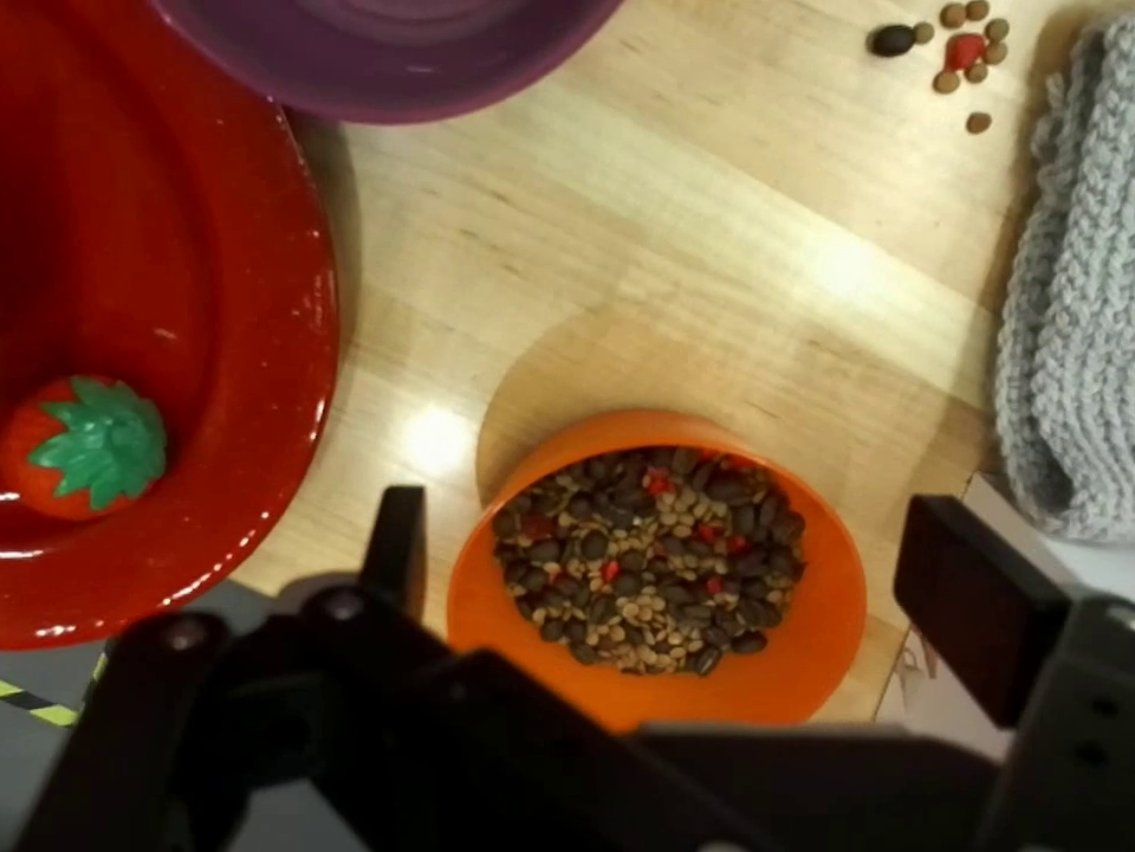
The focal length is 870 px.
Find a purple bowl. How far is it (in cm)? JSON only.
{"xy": [401, 102], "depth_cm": 18.8}
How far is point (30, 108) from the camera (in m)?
0.24
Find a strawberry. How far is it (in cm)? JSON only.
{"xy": [93, 449], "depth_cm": 24.9}
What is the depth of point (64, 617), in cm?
29.8
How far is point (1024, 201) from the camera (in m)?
0.24
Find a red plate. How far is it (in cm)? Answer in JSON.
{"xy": [265, 283], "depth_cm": 24.6}
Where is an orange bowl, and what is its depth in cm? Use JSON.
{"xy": [815, 617], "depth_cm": 26.6}
